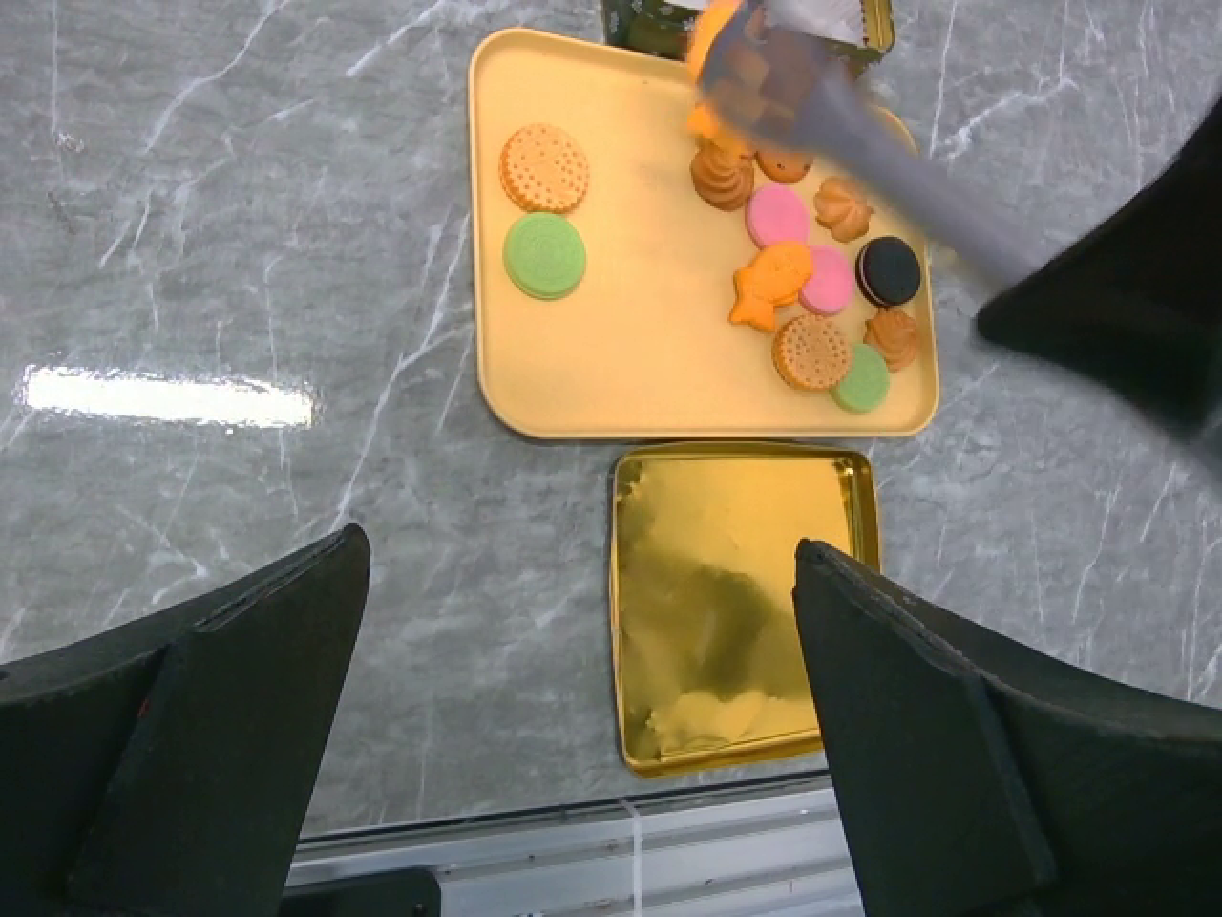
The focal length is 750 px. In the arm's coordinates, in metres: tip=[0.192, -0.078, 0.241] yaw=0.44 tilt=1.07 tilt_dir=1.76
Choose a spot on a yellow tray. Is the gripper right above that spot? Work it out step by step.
Yellow tray: at (711, 520)
Spot straight below the gripper: (400, 555)
Offset right in the image ≈ 0.171 m
Offset up in the image ≈ 0.023 m
Image right, in the arm's axes = (cos(yaw), sin(yaw)) = (cos(0.44), sin(0.44)) = (0.905, 0.426)
Image up, in the arm's axes = (-sin(yaw), cos(yaw)) = (-0.426, 0.905)
Move = offset right * image right + offset up * image up = 0.171 * (0.905, 0.426) + 0.023 * (-0.426, 0.905) = (0.145, 0.094) m
Goal = tip + move = (0.192, -0.078) + (0.145, 0.094) = (0.337, 0.016) m
Length of the move = sqrt(0.145^2 + 0.094^2) = 0.173 m
Lined up (within 0.02 m)? 0.173 >= 0.02, so no
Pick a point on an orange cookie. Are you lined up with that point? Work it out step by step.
Orange cookie: at (545, 167)
Spot straight below the gripper: (400, 555)
Offset right in the image ≈ 0.061 m
Offset up in the image ≈ 0.205 m
Image right, in the arm's axes = (cos(yaw), sin(yaw)) = (cos(0.44), sin(0.44)) = (0.905, 0.426)
Image up, in the arm's axes = (-sin(yaw), cos(yaw)) = (-0.426, 0.905)
Move = offset right * image right + offset up * image up = 0.061 * (0.905, 0.426) + 0.205 * (-0.426, 0.905) = (-0.032, 0.212) m
Goal = tip + move = (0.192, -0.078) + (-0.032, 0.212) = (0.160, 0.134) m
Length of the move = sqrt((-0.032)^2 + 0.212^2) = 0.214 m
Lined up (within 0.02 m)? 0.214 >= 0.02, so no
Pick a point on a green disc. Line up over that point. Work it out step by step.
Green disc: at (545, 253)
Spot straight below the gripper: (400, 555)
Offset right in the image ≈ 0.065 m
Offset up in the image ≈ 0.159 m
Image right, in the arm's axes = (cos(yaw), sin(yaw)) = (cos(0.44), sin(0.44)) = (0.905, 0.426)
Image up, in the arm's axes = (-sin(yaw), cos(yaw)) = (-0.426, 0.905)
Move = offset right * image right + offset up * image up = 0.065 * (0.905, 0.426) + 0.159 * (-0.426, 0.905) = (-0.009, 0.172) m
Goal = tip + move = (0.192, -0.078) + (-0.009, 0.172) = (0.183, 0.094) m
Length of the move = sqrt((-0.009)^2 + 0.172^2) = 0.172 m
Lined up before the move (within 0.02 m)? 0.172 >= 0.02, so no
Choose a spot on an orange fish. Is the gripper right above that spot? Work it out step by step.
Orange fish: at (778, 272)
Spot straight below the gripper: (400, 555)
Offset right in the image ≈ 0.204 m
Offset up in the image ≈ 0.168 m
Image right, in the arm's axes = (cos(yaw), sin(yaw)) = (cos(0.44), sin(0.44)) = (0.905, 0.426)
Image up, in the arm's axes = (-sin(yaw), cos(yaw)) = (-0.426, 0.905)
Move = offset right * image right + offset up * image up = 0.204 * (0.905, 0.426) + 0.168 * (-0.426, 0.905) = (0.113, 0.239) m
Goal = tip + move = (0.192, -0.078) + (0.113, 0.239) = (0.305, 0.161) m
Length of the move = sqrt(0.113^2 + 0.239^2) = 0.264 m
Lined up (within 0.02 m)? 0.264 >= 0.02, so no
